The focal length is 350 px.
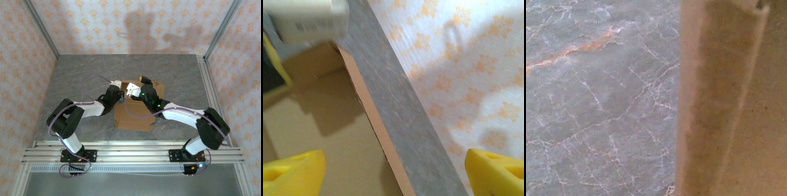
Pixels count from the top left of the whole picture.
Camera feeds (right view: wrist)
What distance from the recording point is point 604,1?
0.244 metres

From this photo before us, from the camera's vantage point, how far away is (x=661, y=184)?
0.555ft

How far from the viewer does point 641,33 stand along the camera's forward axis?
22.9 centimetres

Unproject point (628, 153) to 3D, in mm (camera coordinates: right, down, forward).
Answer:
(-14, 29, 178)

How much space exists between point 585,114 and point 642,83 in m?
0.037

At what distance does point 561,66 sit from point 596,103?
3.3cm

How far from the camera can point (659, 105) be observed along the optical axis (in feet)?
0.646

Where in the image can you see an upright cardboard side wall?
(713,131)

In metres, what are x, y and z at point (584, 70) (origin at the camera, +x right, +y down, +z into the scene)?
(-0.041, -0.015, 0.208)

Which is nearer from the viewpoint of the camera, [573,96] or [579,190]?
[579,190]

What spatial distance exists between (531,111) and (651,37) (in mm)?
86

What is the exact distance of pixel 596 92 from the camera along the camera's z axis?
7.84 inches

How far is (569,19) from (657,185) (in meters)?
0.124

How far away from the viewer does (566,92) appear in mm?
198

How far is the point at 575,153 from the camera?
0.580 ft

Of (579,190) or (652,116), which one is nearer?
(579,190)

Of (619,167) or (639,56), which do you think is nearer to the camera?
(619,167)

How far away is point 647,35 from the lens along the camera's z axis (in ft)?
0.748
